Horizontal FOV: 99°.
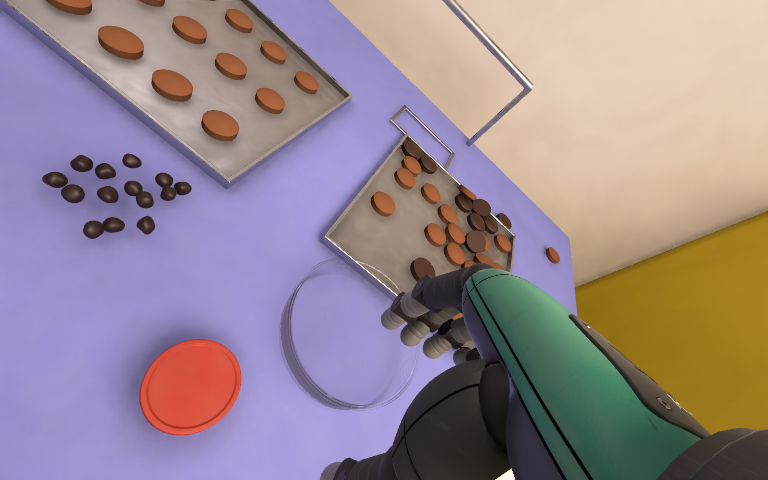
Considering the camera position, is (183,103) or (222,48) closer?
(183,103)

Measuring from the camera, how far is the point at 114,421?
0.340m

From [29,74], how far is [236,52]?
14.26 inches

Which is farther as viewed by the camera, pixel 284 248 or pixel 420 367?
pixel 420 367

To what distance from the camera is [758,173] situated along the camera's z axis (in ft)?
3.840

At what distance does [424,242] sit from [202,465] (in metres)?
0.565

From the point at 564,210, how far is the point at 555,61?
63.6 cm

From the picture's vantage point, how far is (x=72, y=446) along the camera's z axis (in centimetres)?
31.6

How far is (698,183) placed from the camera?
1.253 m

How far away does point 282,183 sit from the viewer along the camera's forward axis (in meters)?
0.623

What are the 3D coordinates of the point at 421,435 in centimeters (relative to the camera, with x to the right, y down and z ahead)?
(1.1, 5.6, 9.4)

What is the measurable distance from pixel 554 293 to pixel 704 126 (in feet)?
2.662

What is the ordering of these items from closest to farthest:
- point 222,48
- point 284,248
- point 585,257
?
point 284,248 < point 222,48 < point 585,257

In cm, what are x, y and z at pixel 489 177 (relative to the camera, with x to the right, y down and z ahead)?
(38.5, -22.8, 119.6)

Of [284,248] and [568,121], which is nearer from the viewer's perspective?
[284,248]

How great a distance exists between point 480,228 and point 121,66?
846 millimetres

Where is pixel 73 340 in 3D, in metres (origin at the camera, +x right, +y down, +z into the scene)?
(-0.333, 0.108, 0.352)

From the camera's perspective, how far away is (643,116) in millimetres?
1186

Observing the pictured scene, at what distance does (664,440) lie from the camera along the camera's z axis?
6.3 cm

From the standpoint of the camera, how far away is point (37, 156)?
16.34 inches

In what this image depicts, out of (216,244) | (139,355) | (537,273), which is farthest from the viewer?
(537,273)

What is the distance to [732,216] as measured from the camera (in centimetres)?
128.1

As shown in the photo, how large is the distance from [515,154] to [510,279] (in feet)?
4.786
